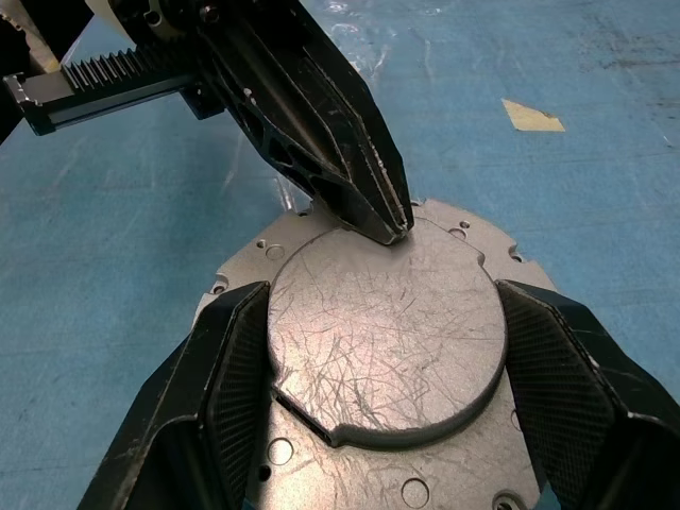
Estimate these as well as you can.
Q1. From the camera, how far is the surface at (316, 149)?
A1. 98 mm

Q2. Can you tell how far the surface at (41, 116) is from the camera?
A2. 101 mm

Q3. which one closer to camera, the surface at (239, 265) or the surface at (573, 486)?
A3. the surface at (573, 486)

Q4. What's the camera's distance to the surface at (557, 26)?
A4. 259 mm

Q5. How far off is the surface at (137, 254) from whoever took this picture?
A5. 158 mm

